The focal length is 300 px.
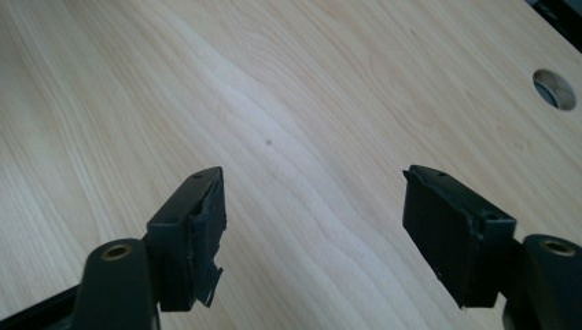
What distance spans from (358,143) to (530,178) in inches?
5.94

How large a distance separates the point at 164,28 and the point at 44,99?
8.9 centimetres

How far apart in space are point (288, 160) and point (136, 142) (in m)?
0.093

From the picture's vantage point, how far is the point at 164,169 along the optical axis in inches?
6.87

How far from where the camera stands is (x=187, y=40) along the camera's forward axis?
0.702ft

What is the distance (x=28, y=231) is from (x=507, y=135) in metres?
0.339

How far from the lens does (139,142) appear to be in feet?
0.582

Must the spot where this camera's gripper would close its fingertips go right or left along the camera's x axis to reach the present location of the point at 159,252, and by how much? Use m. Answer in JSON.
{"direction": "left", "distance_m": 0.038}

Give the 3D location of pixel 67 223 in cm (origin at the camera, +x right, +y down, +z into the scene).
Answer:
(-11.5, 3.0, 15.3)

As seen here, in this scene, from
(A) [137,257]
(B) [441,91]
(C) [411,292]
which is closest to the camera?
(A) [137,257]

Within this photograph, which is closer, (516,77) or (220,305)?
(220,305)

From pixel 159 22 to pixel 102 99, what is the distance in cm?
7.4

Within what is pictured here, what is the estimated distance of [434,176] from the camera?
88 millimetres

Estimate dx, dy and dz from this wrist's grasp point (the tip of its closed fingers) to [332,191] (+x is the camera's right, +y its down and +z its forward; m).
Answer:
(0.019, 0.011, 0.082)

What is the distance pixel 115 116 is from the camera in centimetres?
18.0

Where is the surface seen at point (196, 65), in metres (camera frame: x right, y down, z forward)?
(-0.065, -0.069, 0.208)

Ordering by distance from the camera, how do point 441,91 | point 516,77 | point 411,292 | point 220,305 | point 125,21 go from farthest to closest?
point 516,77 → point 441,91 → point 125,21 → point 411,292 → point 220,305

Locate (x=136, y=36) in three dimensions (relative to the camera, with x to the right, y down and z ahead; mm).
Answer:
(-106, -89, 205)

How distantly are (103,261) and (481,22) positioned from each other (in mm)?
385

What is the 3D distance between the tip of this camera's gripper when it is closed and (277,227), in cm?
7.3

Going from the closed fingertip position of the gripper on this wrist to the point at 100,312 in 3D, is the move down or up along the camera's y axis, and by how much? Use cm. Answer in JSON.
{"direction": "down", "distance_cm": 1.8}

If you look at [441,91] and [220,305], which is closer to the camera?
[220,305]

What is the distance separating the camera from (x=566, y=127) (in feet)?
0.907

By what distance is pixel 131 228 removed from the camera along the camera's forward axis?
0.158 m

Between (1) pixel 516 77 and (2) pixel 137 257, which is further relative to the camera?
(1) pixel 516 77

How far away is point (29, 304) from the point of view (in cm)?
13.7

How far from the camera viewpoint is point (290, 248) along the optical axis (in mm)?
174
